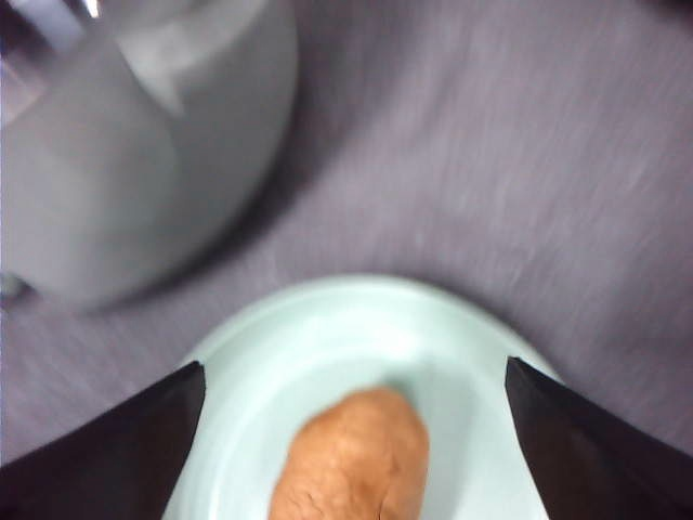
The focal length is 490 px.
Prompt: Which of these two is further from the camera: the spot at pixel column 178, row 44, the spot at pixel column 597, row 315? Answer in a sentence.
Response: Of the spot at pixel column 178, row 44 and the spot at pixel column 597, row 315, the one sitting further away is the spot at pixel column 597, row 315.

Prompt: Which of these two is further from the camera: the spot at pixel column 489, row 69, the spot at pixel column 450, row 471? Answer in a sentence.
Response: Of the spot at pixel column 489, row 69 and the spot at pixel column 450, row 471, the one sitting further away is the spot at pixel column 489, row 69.

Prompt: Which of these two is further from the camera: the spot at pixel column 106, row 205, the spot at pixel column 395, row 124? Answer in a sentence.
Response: Of the spot at pixel column 106, row 205 and the spot at pixel column 395, row 124, the one sitting further away is the spot at pixel column 395, row 124.

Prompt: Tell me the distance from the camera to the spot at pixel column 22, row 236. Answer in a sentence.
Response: From where the picture was taken, the spot at pixel column 22, row 236 is about 17.9 centimeters away.

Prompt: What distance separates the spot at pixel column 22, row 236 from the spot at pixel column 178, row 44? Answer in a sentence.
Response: The spot at pixel column 178, row 44 lies at a distance from the spot at pixel column 22, row 236 of about 8.9 centimeters.

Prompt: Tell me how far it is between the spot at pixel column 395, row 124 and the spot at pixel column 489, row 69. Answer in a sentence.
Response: The spot at pixel column 395, row 124 and the spot at pixel column 489, row 69 sit about 6.1 centimeters from each other.

